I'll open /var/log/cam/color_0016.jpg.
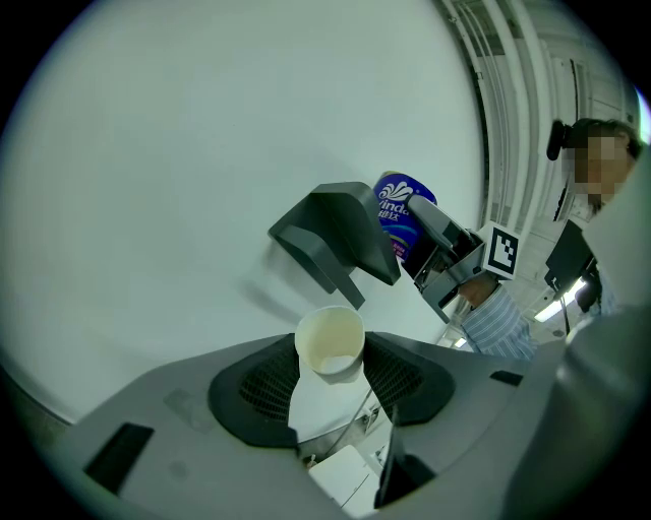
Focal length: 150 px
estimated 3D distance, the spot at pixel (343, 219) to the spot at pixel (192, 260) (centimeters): 19.7
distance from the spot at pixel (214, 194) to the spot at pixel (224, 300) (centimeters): 13.6
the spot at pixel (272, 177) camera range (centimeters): 16.5
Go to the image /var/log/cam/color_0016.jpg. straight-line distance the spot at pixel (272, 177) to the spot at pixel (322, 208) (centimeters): 8.2
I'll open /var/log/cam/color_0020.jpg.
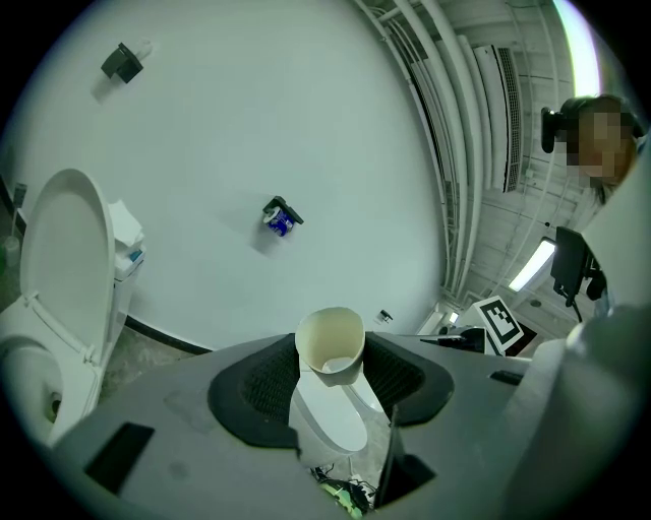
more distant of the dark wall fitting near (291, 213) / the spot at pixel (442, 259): spot at pixel (442, 259)
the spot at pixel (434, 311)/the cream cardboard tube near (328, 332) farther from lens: spot at pixel (434, 311)
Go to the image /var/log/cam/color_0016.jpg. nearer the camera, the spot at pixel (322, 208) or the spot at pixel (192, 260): spot at pixel (192, 260)
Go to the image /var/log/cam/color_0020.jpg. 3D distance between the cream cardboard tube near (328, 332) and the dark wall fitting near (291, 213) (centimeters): 67.0
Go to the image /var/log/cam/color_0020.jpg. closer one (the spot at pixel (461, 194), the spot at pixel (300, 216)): spot at pixel (300, 216)
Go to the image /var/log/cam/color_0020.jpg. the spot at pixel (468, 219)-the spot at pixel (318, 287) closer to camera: spot at pixel (318, 287)
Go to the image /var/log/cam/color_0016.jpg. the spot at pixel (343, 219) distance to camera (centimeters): 19.9
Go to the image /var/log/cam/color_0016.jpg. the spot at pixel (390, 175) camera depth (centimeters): 19.5
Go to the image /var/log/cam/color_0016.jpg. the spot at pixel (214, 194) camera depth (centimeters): 13.8
